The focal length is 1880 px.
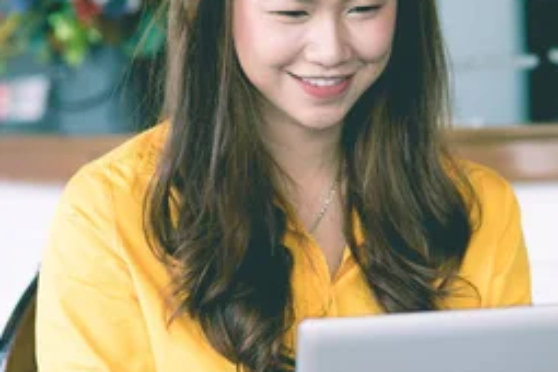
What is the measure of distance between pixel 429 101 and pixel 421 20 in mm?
90

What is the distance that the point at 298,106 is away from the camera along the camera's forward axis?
178cm

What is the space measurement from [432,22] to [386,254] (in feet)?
0.83

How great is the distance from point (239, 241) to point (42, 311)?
197 mm

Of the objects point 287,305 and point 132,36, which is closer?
point 287,305

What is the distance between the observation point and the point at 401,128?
1.96m

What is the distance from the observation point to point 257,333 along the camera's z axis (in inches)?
69.7

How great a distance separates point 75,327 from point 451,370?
60 centimetres

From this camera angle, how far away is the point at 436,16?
6.41ft

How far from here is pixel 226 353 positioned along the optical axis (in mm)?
1770

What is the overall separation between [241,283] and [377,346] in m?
0.60

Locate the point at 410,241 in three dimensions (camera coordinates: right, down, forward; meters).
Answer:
(0.13, 0.06, 1.91)

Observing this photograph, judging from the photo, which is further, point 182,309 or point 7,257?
point 7,257

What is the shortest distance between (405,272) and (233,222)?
0.19 meters

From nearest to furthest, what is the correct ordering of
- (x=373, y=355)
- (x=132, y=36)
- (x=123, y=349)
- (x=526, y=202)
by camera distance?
(x=373, y=355) → (x=123, y=349) → (x=526, y=202) → (x=132, y=36)

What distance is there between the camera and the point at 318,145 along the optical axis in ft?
6.38

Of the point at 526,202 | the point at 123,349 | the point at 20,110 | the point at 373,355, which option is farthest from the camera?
the point at 20,110

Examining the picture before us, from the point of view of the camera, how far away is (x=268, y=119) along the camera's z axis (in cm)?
191

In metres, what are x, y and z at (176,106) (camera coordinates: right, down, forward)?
(-0.10, -0.08, 1.86)

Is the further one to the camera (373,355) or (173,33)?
(173,33)

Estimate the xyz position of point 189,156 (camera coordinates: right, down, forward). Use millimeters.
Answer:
(-88, -29, 1853)

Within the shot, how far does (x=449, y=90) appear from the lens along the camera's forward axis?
201cm

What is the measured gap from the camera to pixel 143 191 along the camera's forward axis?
1838 mm
